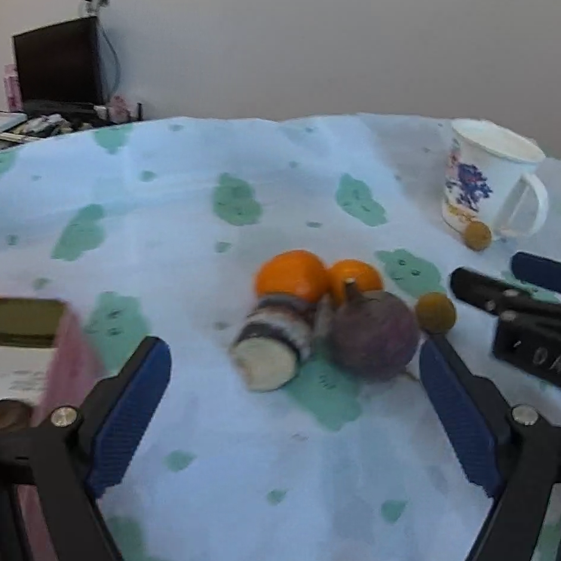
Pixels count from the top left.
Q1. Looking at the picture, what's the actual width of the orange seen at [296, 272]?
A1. 41 millimeters

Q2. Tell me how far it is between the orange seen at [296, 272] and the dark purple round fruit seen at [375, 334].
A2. 60 millimeters

